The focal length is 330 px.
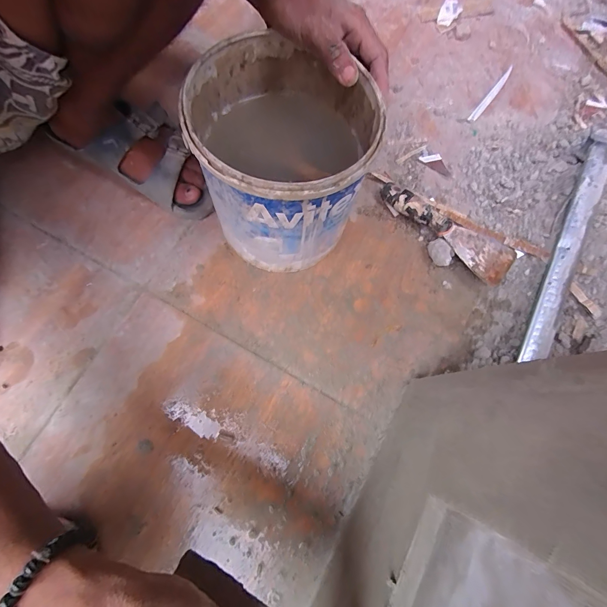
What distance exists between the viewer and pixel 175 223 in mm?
457

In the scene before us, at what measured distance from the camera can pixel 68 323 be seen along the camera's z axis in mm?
414

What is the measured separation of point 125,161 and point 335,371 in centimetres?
38.0

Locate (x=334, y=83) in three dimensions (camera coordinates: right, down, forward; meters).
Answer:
(0.033, -0.235, 0.353)

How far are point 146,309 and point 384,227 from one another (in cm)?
34.4

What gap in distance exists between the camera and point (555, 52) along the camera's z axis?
57.7 cm

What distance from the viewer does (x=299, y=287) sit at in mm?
442

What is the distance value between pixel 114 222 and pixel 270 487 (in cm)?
39.5

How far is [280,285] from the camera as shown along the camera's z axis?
44.1cm

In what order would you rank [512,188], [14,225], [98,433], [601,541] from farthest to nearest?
[512,188] → [14,225] → [98,433] → [601,541]

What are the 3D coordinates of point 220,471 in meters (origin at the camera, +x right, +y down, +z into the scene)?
(-0.095, 0.192, 0.379)

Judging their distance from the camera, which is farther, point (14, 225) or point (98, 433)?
point (14, 225)

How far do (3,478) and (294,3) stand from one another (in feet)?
1.39

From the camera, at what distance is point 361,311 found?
0.44 metres

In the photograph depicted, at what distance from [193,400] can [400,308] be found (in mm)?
288

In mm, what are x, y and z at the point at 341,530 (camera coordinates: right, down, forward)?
(42, 253, 369)

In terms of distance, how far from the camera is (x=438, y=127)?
0.53m

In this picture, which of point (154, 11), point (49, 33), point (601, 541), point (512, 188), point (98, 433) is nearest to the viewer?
point (601, 541)

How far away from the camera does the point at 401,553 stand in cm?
25.5

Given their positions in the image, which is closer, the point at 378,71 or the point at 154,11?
the point at 154,11

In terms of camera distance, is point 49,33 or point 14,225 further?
point 14,225

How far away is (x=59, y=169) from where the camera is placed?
458mm

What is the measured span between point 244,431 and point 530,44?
784 millimetres
